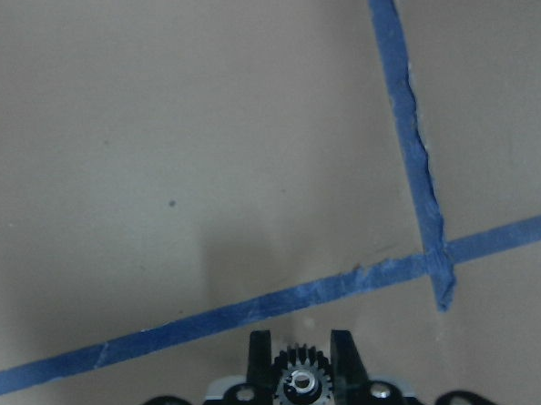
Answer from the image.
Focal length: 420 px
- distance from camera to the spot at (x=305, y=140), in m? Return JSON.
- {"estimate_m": 0.158}
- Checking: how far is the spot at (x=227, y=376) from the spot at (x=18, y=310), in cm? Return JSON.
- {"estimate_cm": 8.7}
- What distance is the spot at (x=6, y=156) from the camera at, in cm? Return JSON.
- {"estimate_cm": 15.5}
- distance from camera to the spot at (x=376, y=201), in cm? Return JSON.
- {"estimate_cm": 16.3}
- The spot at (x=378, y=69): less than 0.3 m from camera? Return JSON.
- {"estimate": true}
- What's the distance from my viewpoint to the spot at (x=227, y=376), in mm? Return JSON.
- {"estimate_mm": 173}
